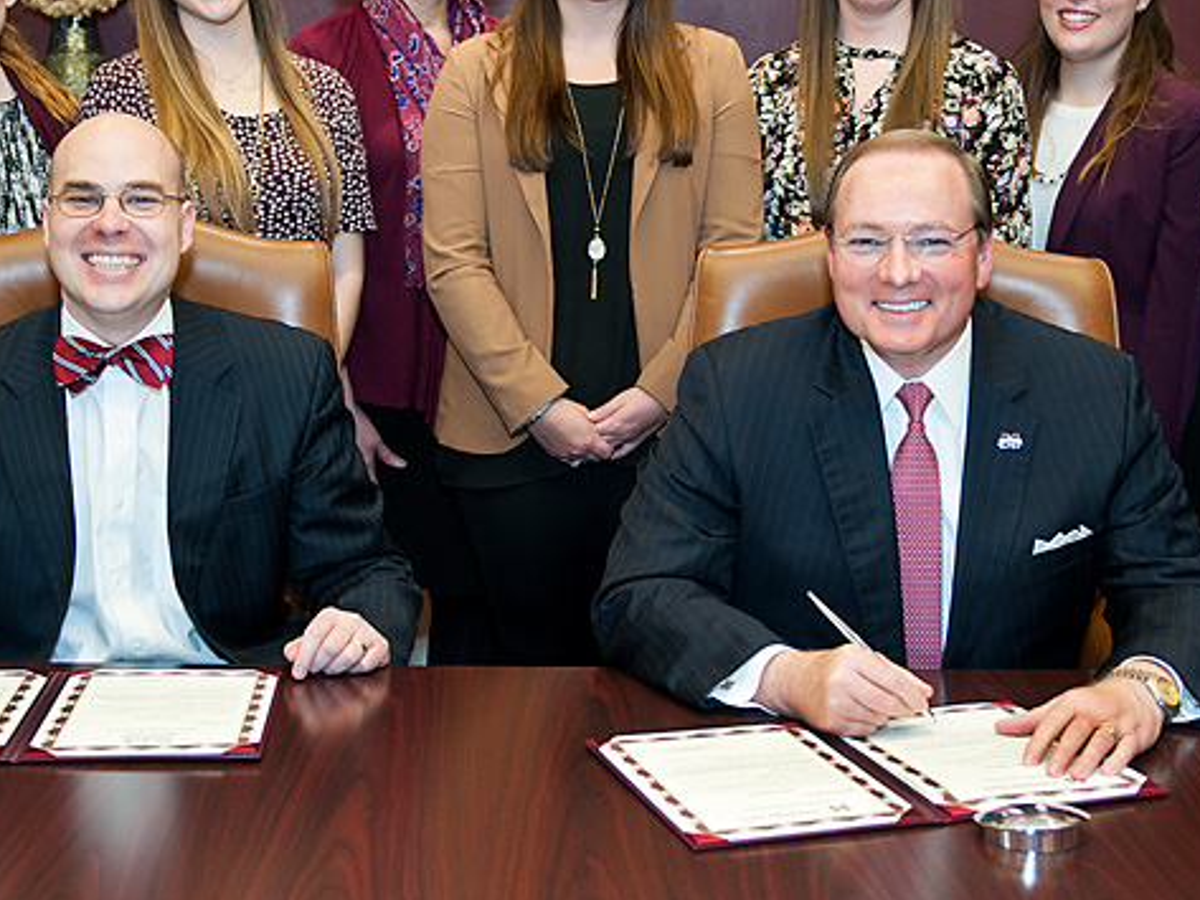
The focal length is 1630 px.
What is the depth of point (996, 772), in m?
1.555
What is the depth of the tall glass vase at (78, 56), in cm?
412.1
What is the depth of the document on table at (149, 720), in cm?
166.8
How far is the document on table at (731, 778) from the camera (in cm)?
151.1
